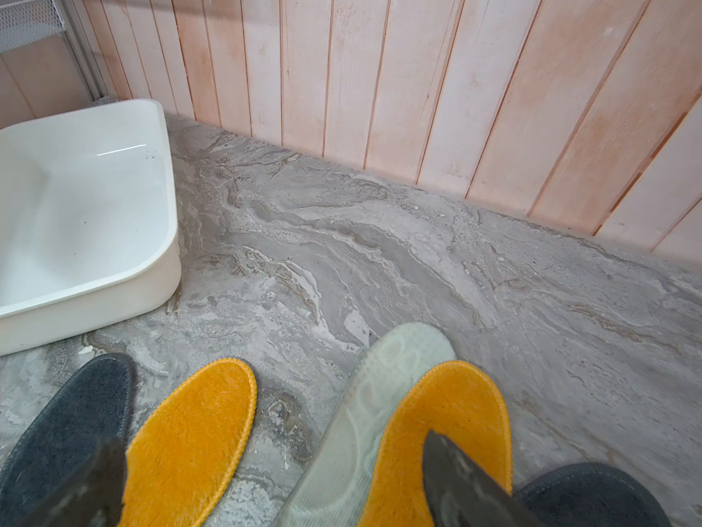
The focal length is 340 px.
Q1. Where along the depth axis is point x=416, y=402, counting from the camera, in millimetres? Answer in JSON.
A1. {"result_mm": 271}

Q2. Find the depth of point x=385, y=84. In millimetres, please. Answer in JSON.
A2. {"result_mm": 450}

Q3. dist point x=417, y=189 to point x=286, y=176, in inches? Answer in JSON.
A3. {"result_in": 6.9}

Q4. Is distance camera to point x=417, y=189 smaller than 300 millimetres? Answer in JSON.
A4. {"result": false}

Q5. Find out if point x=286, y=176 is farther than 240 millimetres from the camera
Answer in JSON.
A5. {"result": true}

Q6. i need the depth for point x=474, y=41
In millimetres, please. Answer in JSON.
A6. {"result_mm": 395}

